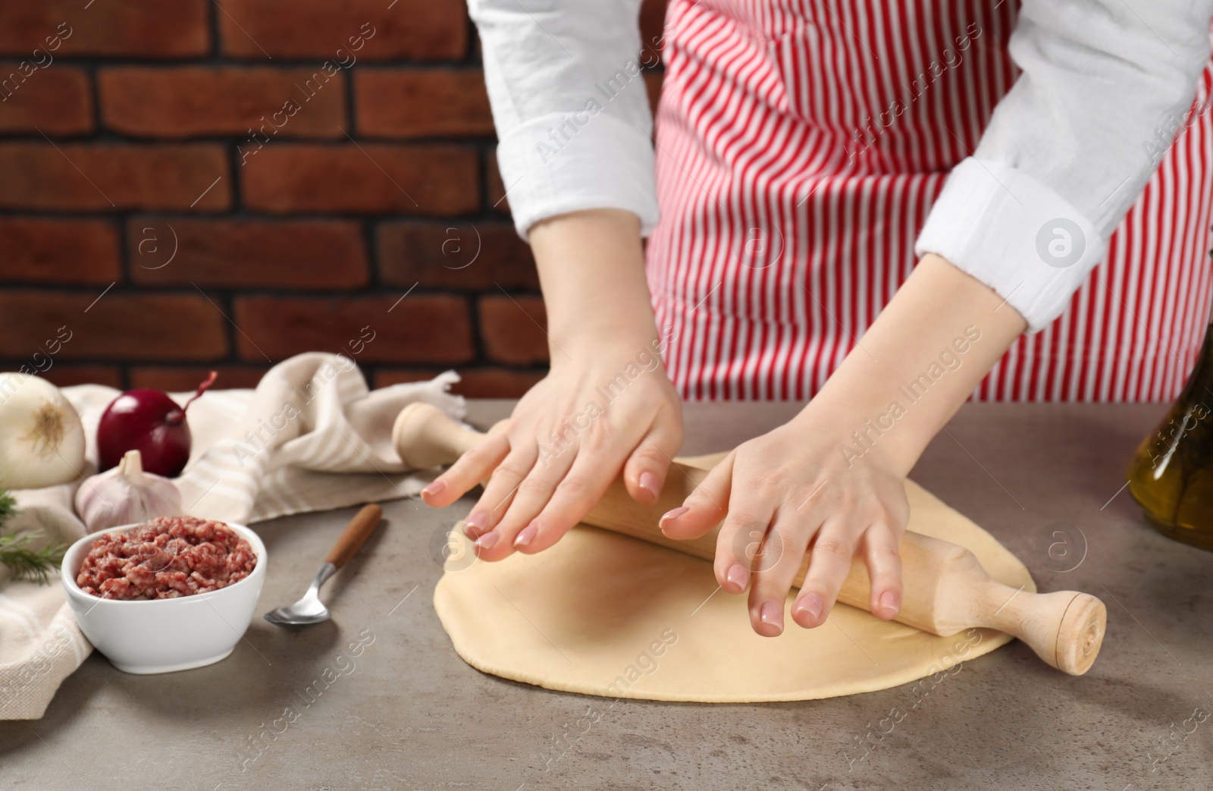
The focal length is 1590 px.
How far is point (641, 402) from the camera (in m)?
0.95
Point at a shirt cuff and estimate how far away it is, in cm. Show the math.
Position in the image: (1012, 236)
Opposite edges: (941, 190), (1079, 283)
Apparent size = sqrt((1079 - 941)**2 + (283 - 190)**2) = 166 px
True size ~ 9.6 cm
Distance from the camera = focal length * true size / apparent size = 1590 * 9.6 / 166 = 92.0 cm
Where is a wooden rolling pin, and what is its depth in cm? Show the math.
Position in the image: (926, 558)
Opposite edges: (392, 432), (1101, 641)
Apparent size = sqrt((1101 - 392)**2 + (641 - 432)**2) = 739 px
True size ~ 38.4 cm
Distance from the camera = focal length * true size / apparent size = 1590 * 38.4 / 739 = 82.6 cm
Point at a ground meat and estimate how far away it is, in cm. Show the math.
Position in the image: (165, 560)
Opposite edges: (80, 570), (252, 551)
Apparent size = sqrt((252 - 80)**2 + (570 - 551)**2) = 173 px
True size ~ 8.9 cm
Distance from the camera = focal length * true size / apparent size = 1590 * 8.9 / 173 = 81.8 cm
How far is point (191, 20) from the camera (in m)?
1.61
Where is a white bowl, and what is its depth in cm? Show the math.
Position in the image: (164, 619)
Opposite edges: (76, 619), (252, 614)
Apparent size = sqrt((252 - 76)**2 + (619 - 614)**2) = 176 px
True size ~ 8.9 cm
Distance from the camera = focal length * true size / apparent size = 1590 * 8.9 / 176 = 80.4 cm
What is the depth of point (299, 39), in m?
1.62
